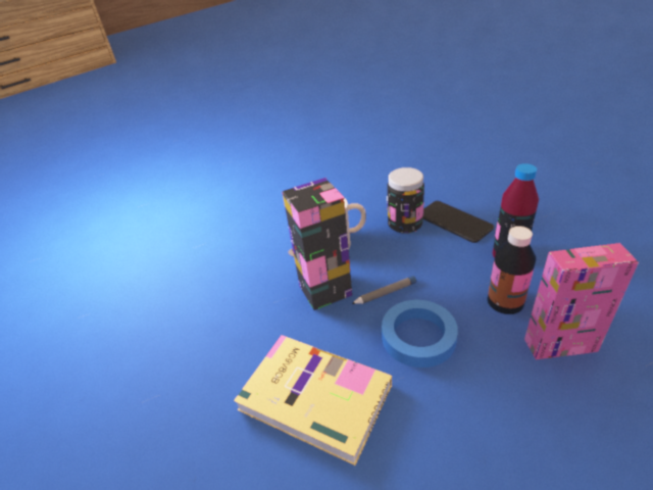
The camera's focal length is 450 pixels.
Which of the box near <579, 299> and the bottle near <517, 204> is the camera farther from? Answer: The bottle.
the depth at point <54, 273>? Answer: 90.0 cm.
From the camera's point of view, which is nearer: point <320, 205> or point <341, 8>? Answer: Point <320, 205>.
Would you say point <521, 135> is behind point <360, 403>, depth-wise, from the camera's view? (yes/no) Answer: Yes.
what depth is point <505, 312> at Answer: 70.6 cm.
